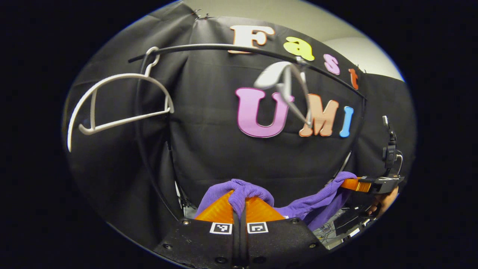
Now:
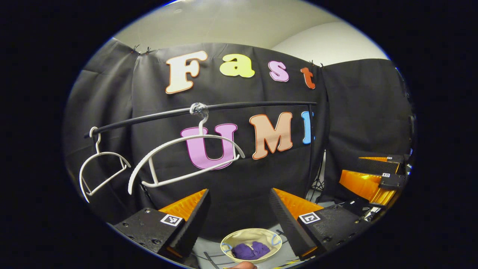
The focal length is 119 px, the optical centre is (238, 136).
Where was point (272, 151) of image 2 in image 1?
[316, 133]
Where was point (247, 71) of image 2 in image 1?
[308, 55]
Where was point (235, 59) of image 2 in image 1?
[297, 42]
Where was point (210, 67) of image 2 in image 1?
[275, 41]
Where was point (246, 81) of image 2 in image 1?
[306, 63]
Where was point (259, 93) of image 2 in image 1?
[316, 77]
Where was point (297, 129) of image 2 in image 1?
[338, 120]
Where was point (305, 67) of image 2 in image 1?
[352, 69]
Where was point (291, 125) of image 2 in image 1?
[335, 114]
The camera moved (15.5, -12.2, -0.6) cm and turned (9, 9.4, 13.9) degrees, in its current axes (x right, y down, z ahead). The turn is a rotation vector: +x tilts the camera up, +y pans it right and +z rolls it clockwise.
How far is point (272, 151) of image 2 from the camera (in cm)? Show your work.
Match in image 1: (316, 133)
Lens distortion: too large to triangulate
Depth ≈ 71.5 cm
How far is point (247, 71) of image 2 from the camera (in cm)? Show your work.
Match in image 1: (308, 55)
Lens distortion: too large to triangulate
Depth ≈ 64.9 cm
